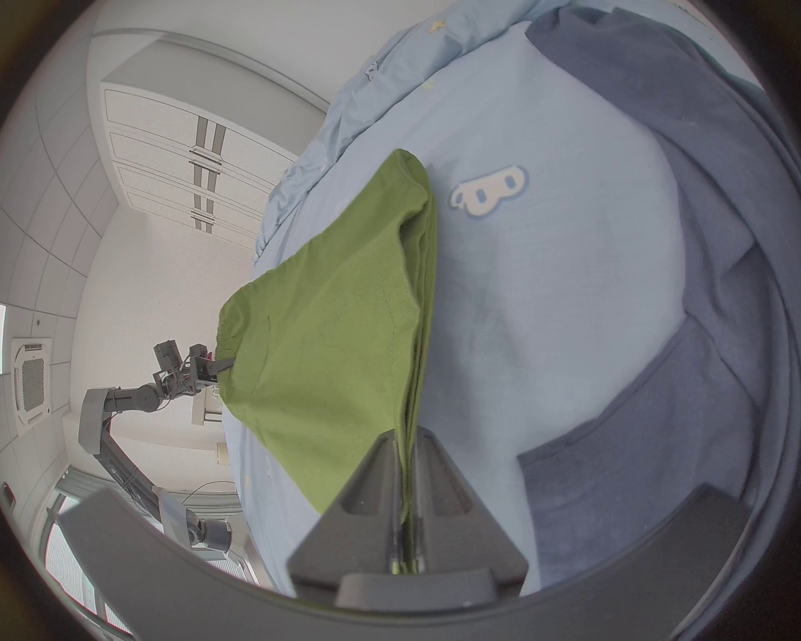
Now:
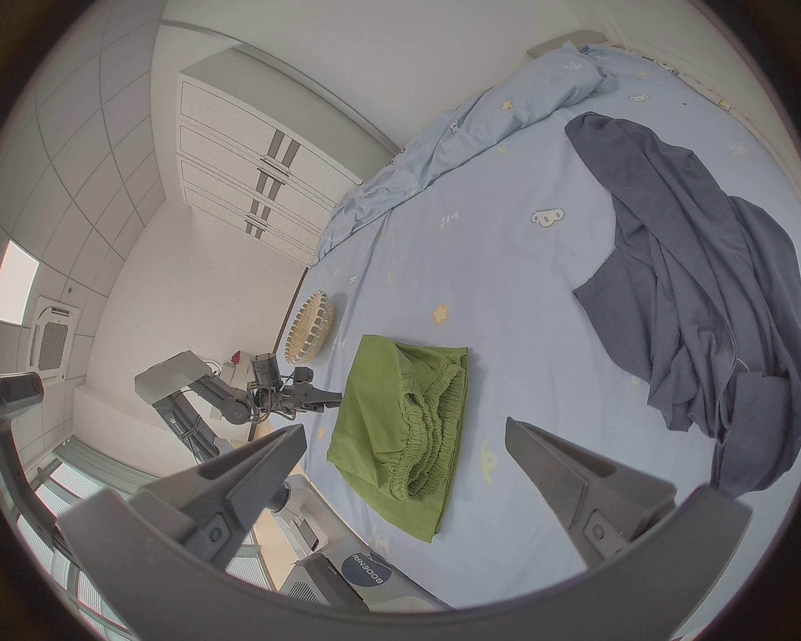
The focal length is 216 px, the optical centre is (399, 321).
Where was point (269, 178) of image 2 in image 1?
[204, 169]
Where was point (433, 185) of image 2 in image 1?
[344, 155]
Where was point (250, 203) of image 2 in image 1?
[192, 199]
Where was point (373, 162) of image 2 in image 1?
[314, 134]
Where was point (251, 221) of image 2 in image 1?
[198, 217]
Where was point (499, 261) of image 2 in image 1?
hidden
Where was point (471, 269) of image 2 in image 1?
hidden
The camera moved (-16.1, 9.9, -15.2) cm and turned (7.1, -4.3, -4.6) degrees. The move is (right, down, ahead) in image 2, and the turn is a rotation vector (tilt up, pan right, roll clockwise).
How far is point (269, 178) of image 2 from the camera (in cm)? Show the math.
Match in image 1: (204, 169)
Lens distortion: too large to triangulate
Depth by eye ≈ 128.7 cm
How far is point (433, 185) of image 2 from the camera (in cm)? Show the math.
Match in image 1: (344, 155)
Lens distortion: too large to triangulate
Depth by eye ≈ 58.3 cm
